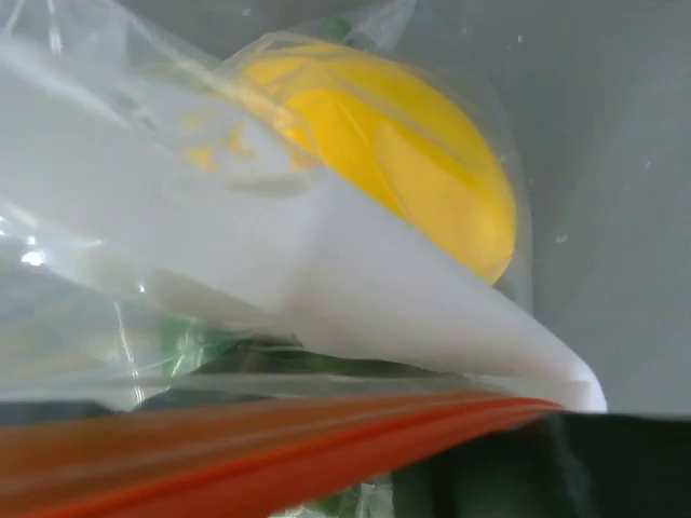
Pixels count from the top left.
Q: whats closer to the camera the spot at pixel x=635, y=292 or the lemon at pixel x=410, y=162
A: the lemon at pixel x=410, y=162
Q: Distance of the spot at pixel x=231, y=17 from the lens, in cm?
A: approximately 13.9 centimeters
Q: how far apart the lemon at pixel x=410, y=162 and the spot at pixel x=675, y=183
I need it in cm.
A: approximately 9.3 centimeters
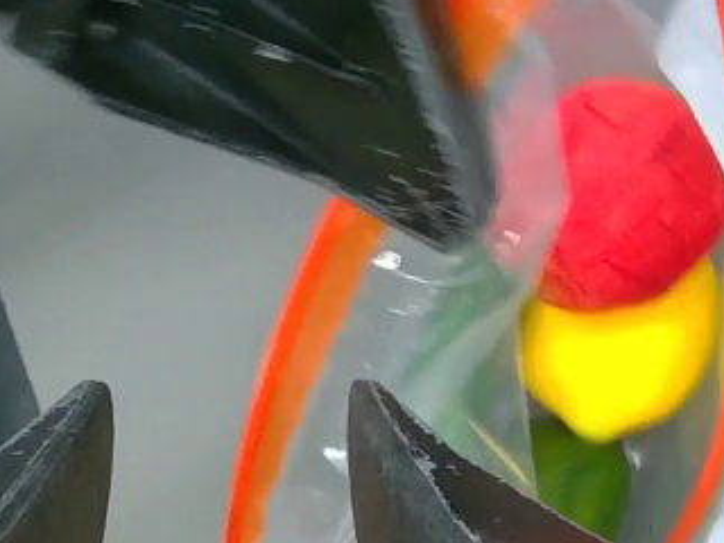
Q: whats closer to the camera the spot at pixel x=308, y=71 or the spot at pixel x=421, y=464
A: the spot at pixel x=421, y=464
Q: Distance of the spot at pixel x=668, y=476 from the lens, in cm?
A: approximately 34.1 centimeters
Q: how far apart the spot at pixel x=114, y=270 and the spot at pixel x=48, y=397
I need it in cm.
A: approximately 6.6 centimeters
